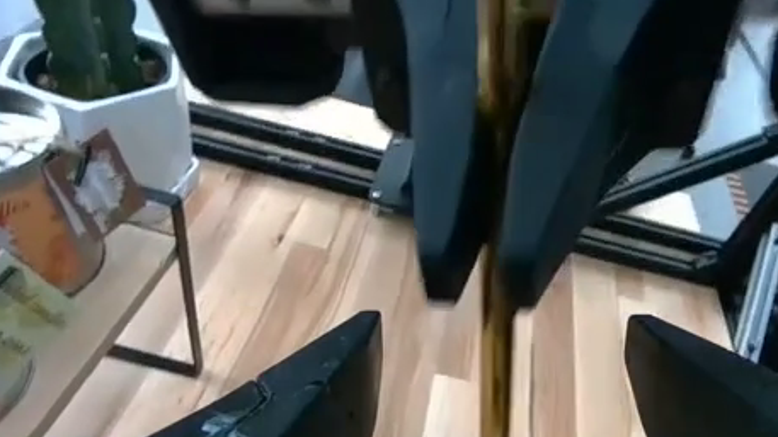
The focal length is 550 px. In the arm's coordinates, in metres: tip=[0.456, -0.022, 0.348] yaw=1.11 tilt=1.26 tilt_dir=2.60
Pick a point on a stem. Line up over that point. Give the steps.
Stem: at (497, 300)
Spot straight below the gripper: (509, 348)
Gap right in the image ≈ -0.014 m
Gap up in the image ≈ -0.024 m, ignoring height (the point only appears above the landing spot because of the viewpoint)
Image right, in the arm's axes = (cos(yaw), sin(yaw)) = (cos(1.11), sin(1.11)) = (0.445, 0.896)
Image up, in the arm's axes = (-sin(yaw), cos(yaw)) = (-0.896, 0.445)
Move = gap right × image right + gap up × image up = -0.014 × (0.445, 0.896) + (-0.024) × (-0.896, 0.445) = (0.015, -0.023) m
Goal = tip + move = (0.456, -0.022) + (0.015, -0.023) = (0.471, -0.045) m
Length of the move = √(0.015² + (-0.023)²) = 0.027 m
Lined up to begin with (within 0.02 m)? 0.027 ≥ 0.02, so no
